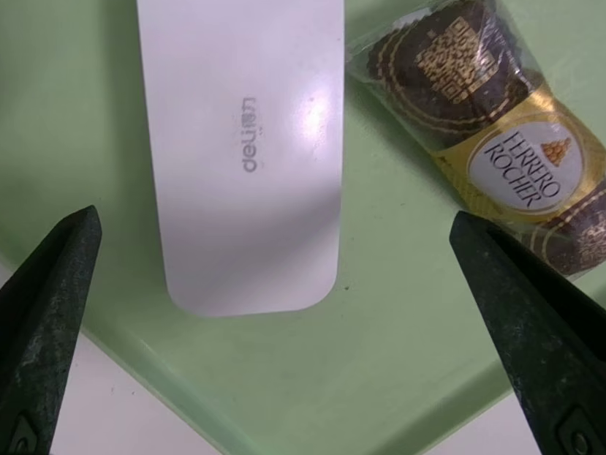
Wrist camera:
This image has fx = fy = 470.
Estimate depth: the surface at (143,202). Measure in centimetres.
Looks like 17.7 cm.
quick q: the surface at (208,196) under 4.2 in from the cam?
no
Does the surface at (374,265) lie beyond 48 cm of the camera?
no
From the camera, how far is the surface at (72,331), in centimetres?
Roughly 9.5 cm.
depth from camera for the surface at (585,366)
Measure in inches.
The camera is 3.2 in from the surface at (585,366).
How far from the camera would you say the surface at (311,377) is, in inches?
8.5 in from the camera.
